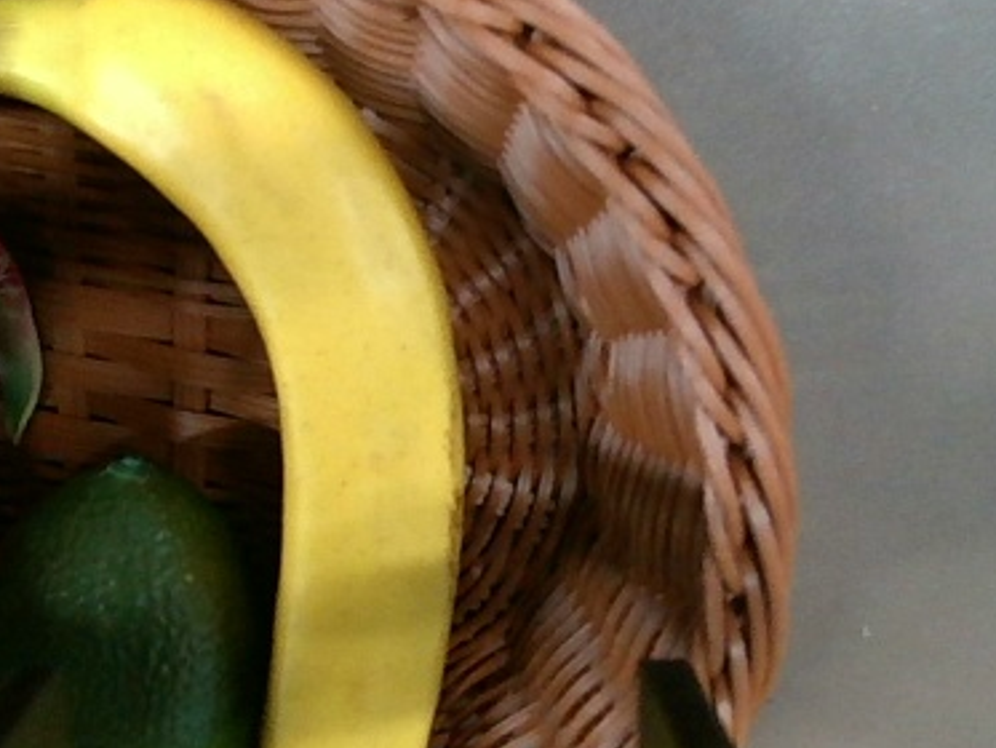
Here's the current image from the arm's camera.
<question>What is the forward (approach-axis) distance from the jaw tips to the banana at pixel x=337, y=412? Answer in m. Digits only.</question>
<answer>0.030</answer>
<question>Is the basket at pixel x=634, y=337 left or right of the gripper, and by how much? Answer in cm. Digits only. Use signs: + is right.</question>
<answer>5.0</answer>
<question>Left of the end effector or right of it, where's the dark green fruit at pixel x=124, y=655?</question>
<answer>left</answer>
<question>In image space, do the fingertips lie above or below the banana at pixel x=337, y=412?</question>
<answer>Below.</answer>
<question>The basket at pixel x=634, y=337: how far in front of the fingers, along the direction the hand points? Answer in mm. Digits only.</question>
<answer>32</answer>
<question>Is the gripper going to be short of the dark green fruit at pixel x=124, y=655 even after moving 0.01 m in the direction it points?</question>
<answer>Yes.</answer>
